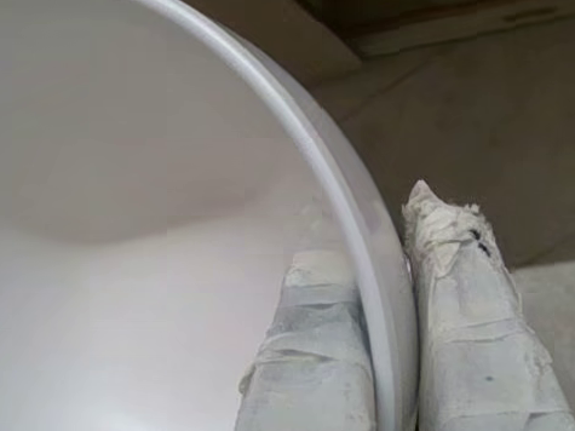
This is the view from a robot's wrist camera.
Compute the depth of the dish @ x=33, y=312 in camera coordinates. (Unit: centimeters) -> I'd say 17.7 cm.
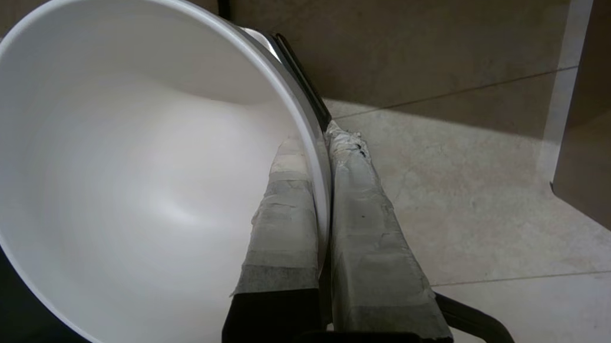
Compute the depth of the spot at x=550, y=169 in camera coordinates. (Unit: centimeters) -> I'd say 63.6 cm.
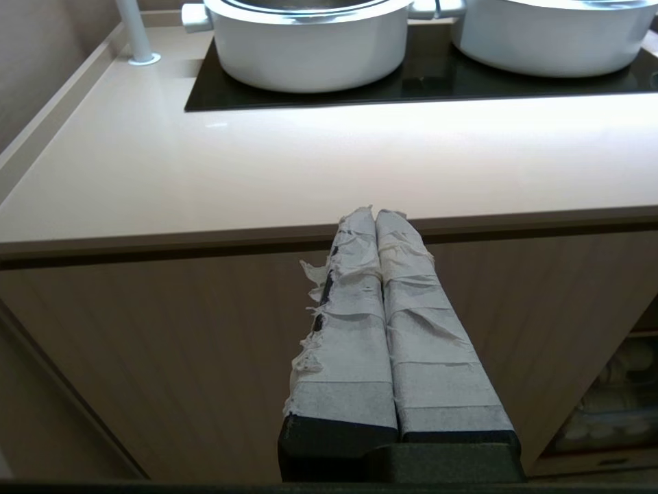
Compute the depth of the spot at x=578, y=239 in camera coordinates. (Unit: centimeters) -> I'd say 51.7 cm.
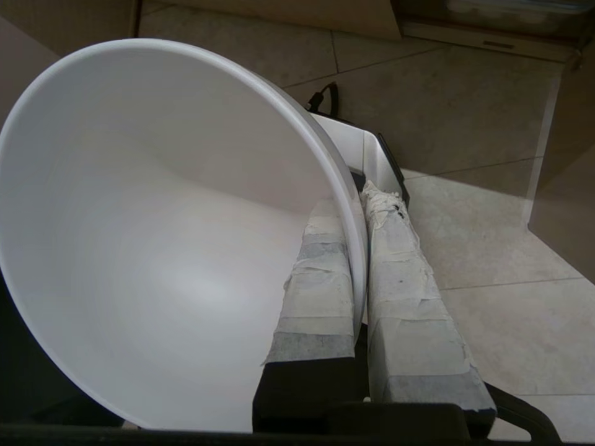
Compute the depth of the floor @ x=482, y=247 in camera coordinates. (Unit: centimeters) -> I'd say 110.7 cm.
